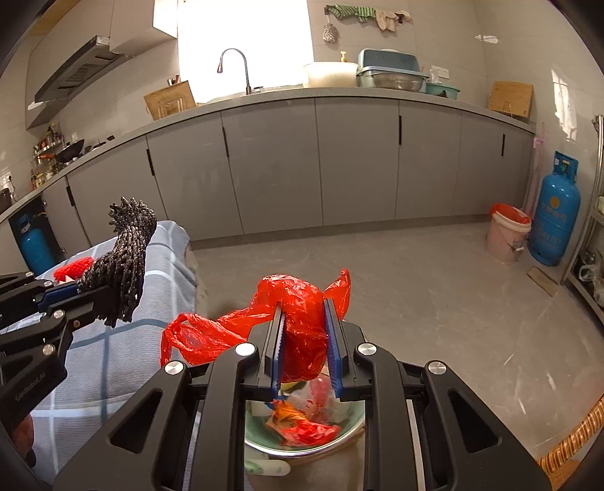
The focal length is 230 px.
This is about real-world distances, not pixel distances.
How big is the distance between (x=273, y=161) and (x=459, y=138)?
1013 mm

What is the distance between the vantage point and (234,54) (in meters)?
1.019

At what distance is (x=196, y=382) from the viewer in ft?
0.210

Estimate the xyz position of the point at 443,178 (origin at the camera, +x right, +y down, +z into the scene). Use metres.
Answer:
(0.788, -0.391, 1.088)

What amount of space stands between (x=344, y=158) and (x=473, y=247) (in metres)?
0.881

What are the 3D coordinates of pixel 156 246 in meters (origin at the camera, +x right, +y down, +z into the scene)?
(-0.263, -0.002, 0.362)

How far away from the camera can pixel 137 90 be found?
111.7 cm

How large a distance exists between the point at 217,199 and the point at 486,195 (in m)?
1.629

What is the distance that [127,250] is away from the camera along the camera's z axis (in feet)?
0.437

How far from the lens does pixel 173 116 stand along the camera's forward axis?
2.782ft

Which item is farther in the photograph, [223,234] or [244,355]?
[223,234]

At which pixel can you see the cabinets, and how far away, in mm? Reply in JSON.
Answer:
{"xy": [271, 166], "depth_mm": 1040}

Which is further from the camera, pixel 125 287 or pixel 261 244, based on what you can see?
pixel 261 244

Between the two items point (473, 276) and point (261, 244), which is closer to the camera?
point (473, 276)

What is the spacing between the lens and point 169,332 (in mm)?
127

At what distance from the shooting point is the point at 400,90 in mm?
905

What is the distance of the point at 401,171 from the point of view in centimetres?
107.2

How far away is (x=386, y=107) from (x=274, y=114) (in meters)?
0.522

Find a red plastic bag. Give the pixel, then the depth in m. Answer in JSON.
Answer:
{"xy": [298, 321], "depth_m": 0.102}
